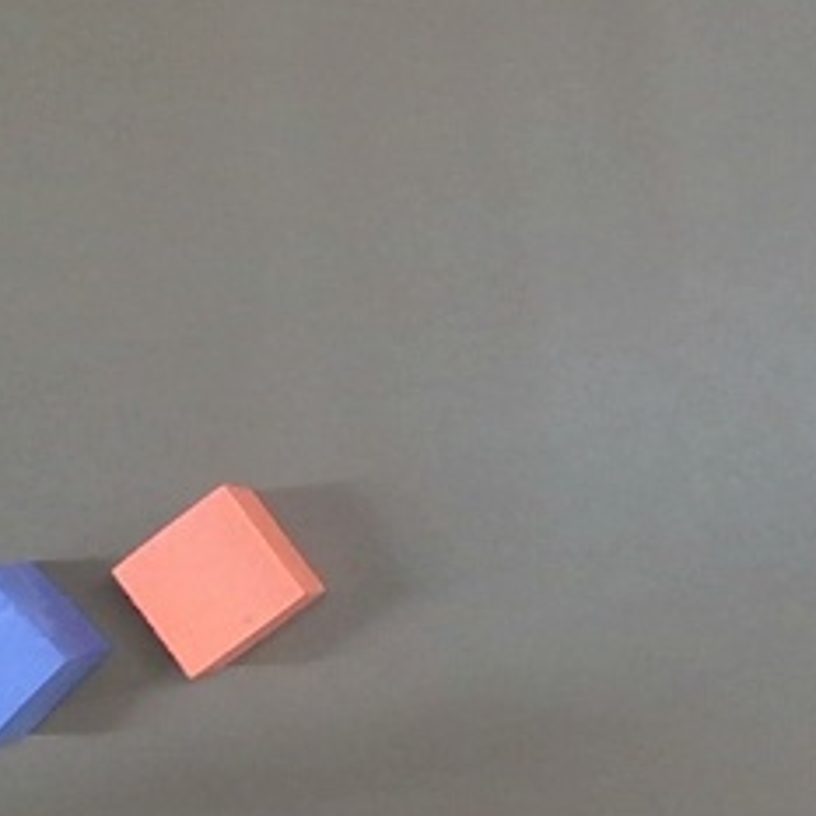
Determine whether the small orange foam cube @ 218,576 must move left or right to become horizontally centred in the image. Answer: right
Is the small orange foam cube @ 218,576 less than 3 cm wide from edge to edge? (yes/no) Answer: No
